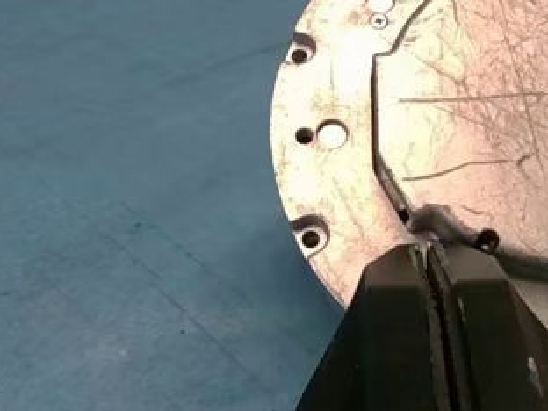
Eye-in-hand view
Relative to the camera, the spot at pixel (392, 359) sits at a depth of 7.0 cm.
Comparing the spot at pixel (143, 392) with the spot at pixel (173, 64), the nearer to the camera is the spot at pixel (143, 392).
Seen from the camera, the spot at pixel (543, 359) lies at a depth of 6.9 cm.
